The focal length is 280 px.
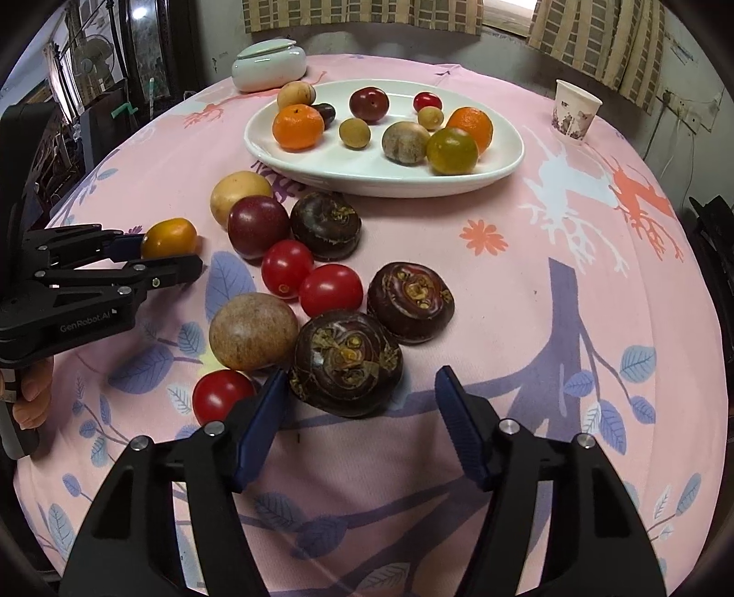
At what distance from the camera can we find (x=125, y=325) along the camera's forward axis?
0.305 ft

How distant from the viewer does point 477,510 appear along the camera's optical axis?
0.092m

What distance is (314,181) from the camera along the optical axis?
16.7cm

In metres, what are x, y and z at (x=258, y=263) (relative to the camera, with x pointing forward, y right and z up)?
(0.164, -0.065, 0.022)

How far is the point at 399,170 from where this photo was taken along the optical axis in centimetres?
20.3

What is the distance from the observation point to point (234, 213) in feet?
0.473

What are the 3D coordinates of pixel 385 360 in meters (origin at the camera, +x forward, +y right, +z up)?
(0.111, 0.009, -0.024)

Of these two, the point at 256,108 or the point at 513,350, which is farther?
the point at 256,108

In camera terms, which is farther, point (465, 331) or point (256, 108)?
point (256, 108)

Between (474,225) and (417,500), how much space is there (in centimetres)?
16.9

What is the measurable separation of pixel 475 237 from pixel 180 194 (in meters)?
0.258

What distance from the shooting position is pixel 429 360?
13.3 centimetres

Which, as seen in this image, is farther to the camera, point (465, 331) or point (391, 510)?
point (465, 331)

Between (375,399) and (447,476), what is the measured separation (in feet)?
0.165

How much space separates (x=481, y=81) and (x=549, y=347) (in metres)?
0.499

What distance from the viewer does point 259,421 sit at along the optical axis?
0.079 metres

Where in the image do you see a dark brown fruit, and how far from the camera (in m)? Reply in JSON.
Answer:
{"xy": [347, 363], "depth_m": 0.107}

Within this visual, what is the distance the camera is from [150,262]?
12.4 centimetres
